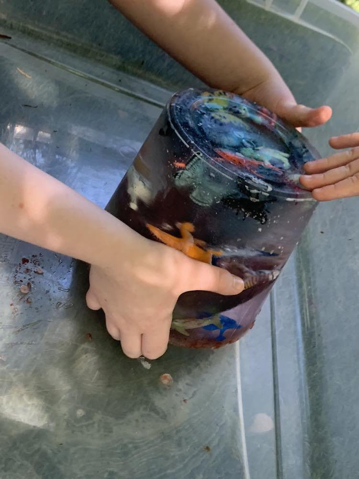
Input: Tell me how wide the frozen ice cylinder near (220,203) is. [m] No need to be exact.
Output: 0.16
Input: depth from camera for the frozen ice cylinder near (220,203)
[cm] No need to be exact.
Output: 56
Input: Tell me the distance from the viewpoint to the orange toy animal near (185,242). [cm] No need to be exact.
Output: 59
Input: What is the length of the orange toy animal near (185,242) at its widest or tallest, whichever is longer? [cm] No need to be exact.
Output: 6
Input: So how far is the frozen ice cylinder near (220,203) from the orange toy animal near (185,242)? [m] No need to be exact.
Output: 0.05
